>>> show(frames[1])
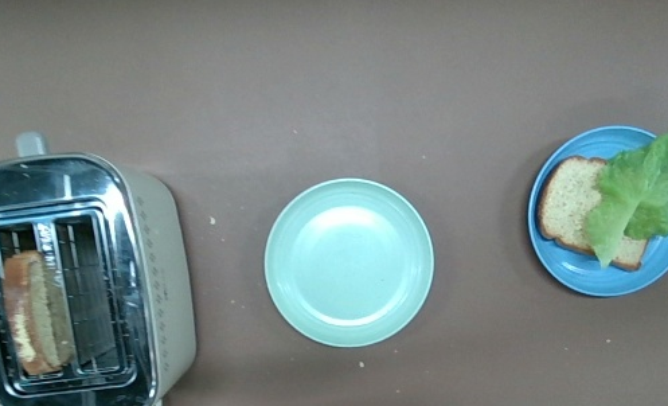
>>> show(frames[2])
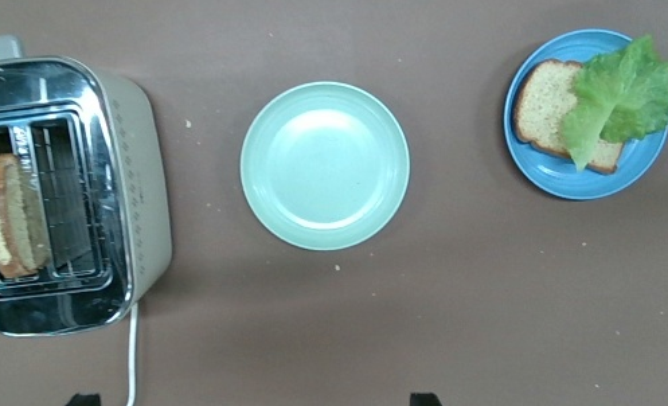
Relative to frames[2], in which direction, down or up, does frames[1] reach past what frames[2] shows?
Up
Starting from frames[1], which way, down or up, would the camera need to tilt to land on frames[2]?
Down
